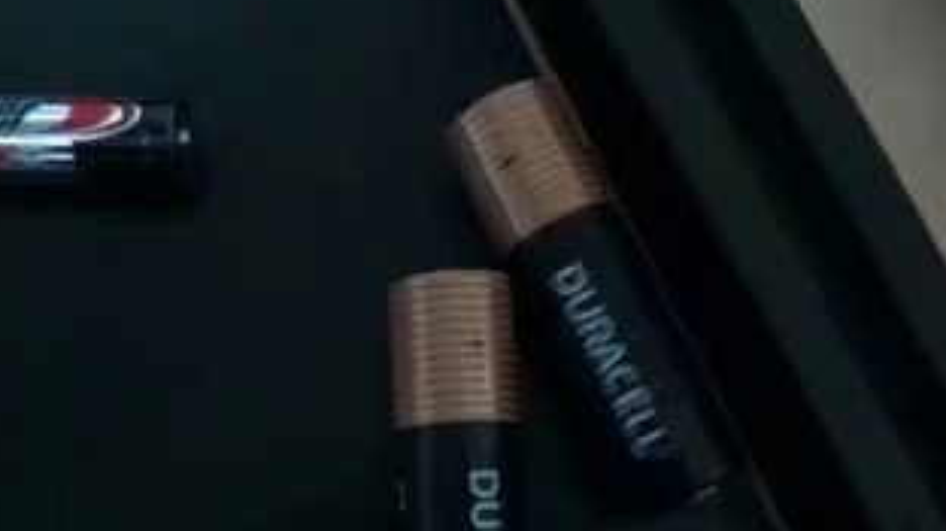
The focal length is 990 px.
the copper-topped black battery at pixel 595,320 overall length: 5 centimeters
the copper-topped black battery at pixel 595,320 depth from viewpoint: 10 centimeters
